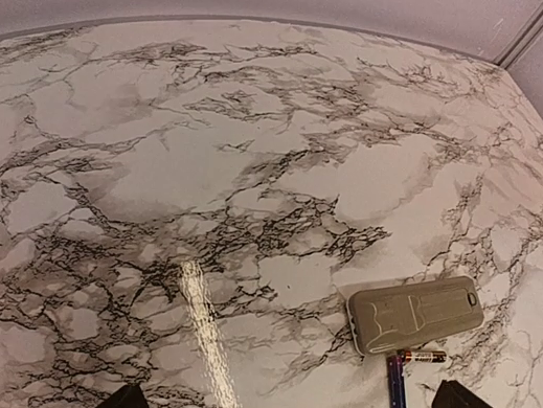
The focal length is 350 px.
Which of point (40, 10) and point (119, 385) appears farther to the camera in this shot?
point (40, 10)

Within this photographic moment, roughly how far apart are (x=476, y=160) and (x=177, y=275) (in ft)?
1.271

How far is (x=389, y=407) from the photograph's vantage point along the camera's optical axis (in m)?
0.220

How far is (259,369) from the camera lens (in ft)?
0.706

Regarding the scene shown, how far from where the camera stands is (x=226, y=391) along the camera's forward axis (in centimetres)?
20.3

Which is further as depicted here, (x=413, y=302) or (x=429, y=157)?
(x=429, y=157)

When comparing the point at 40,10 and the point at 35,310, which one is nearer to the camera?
the point at 35,310

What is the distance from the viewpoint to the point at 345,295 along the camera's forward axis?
0.853 feet

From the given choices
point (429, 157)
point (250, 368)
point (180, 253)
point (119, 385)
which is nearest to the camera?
point (119, 385)

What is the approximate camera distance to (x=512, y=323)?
28.9 cm

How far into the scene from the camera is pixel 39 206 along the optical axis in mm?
230

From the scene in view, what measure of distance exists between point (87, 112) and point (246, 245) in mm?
189

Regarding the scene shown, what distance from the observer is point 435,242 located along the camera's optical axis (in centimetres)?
31.3

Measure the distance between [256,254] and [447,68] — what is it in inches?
19.22

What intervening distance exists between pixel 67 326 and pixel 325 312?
18.2 cm

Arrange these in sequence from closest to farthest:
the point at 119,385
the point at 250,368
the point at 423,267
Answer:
the point at 119,385 < the point at 250,368 < the point at 423,267

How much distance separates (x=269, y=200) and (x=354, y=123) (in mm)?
145

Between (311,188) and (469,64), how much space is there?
0.507m

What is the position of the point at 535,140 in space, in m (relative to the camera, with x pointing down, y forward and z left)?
(-0.122, 0.508, -0.473)

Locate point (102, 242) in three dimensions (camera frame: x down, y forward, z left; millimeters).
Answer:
(26, 231, 121)

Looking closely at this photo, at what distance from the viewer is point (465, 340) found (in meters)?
0.265

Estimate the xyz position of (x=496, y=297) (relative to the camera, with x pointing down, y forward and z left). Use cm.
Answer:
(9.3, 30.0, -22.9)

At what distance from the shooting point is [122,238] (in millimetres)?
237
